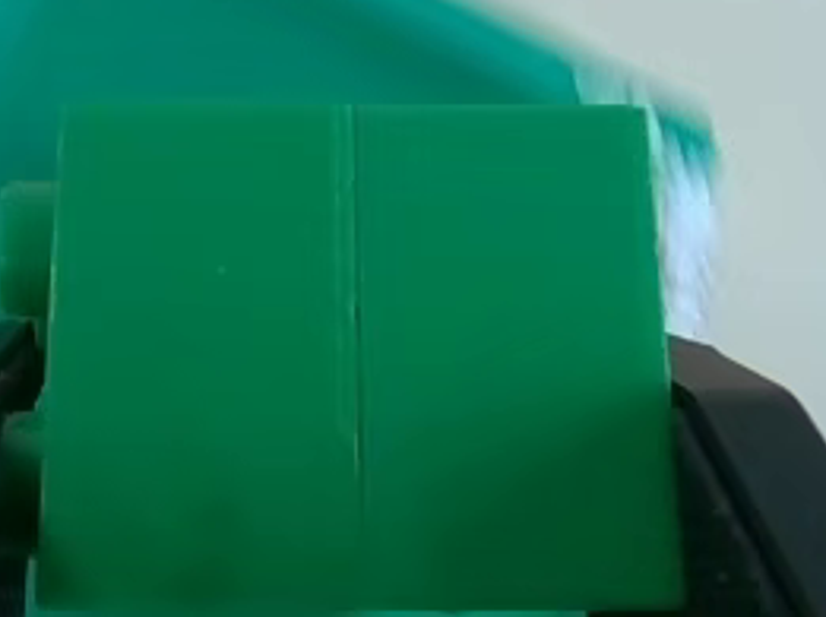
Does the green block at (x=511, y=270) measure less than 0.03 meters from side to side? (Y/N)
Y
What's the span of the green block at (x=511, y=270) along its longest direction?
Best guess, 0.033 meters.
